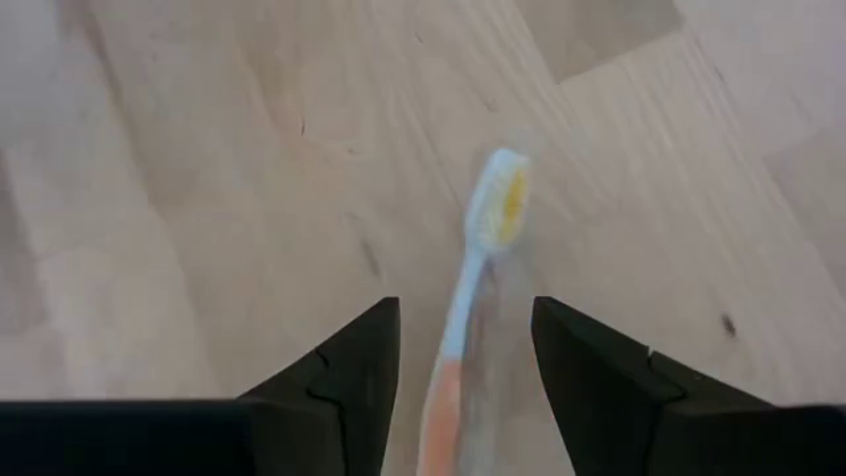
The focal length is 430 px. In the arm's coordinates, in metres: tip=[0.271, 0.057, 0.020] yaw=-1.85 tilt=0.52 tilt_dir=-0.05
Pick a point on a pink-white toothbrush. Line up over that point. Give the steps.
Pink-white toothbrush: at (483, 251)
Spot straight below the gripper: (468, 311)
Error right in the picture ≈ 0.005 m
Error up in the picture ≈ 0.019 m
Picture right, in the arm's axes = (cos(yaw), sin(yaw)) = (cos(-1.85), sin(-1.85)) = (-0.276, -0.961)
Picture up, in the arm's axes = (-sin(yaw), cos(yaw)) = (0.961, -0.276)
Move = error right × picture right + error up × picture up = 0.005 × (-0.276, -0.961) + 0.019 × (0.961, -0.276) = (0.017, -0.010) m
New position = tip + move = (0.271, 0.057) + (0.017, -0.010) = (0.288, 0.047) m
Distance to move = √(0.017² + (-0.010)²) = 0.01972 m
Already lined up (within 0.02 m)? 0.01972 < 0.02, so yes
